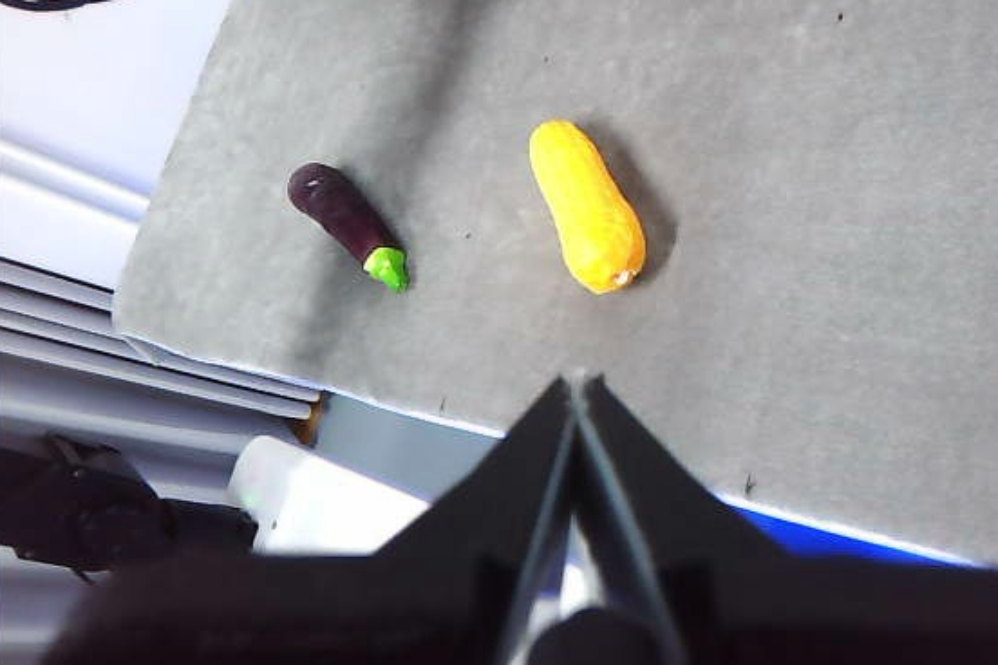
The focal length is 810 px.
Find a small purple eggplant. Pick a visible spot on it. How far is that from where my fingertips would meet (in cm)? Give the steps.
Where the fingertips would meet: at (583, 394), depth: about 13.4 cm
Small purple eggplant: at (348, 221), depth: about 61.1 cm
Forward = object depth - fingertip depth = 61.1 - 13.4 = 47.7 cm
Right of the fingertips: about -17.7 cm
Down from the fingertips: about -3.8 cm
Straight-line distance = sqrt(forward^2 + right^2 + down^2) = sqrt(47.7^2 + (-17.7)^2 + (-3.8)^2) = 51.0 cm
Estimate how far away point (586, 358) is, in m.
0.471
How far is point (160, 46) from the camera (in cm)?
137.7
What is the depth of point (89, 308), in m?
1.537
